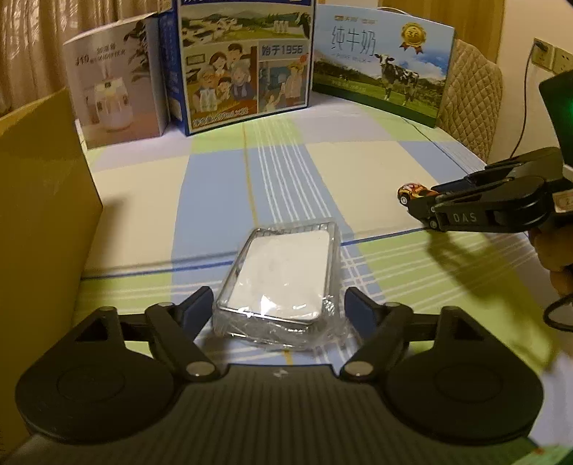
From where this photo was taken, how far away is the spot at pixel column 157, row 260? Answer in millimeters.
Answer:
The estimated depth of the spot at pixel column 157, row 260 from the camera is 192 mm.
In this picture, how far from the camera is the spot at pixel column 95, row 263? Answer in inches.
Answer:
From the viewpoint of this photo, the spot at pixel column 95, row 263 is 7.2 in away.
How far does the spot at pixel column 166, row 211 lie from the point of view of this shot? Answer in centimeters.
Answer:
The distance between the lens and the spot at pixel column 166, row 211 is 23.2 cm.
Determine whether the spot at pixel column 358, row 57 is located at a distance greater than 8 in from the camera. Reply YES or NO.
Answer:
YES.
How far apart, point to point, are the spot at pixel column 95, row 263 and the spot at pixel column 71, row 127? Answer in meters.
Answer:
Measured point to point, the spot at pixel column 95, row 263 and the spot at pixel column 71, row 127 are 0.118 m apart.
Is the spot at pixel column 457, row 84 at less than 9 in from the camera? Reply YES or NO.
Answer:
NO.
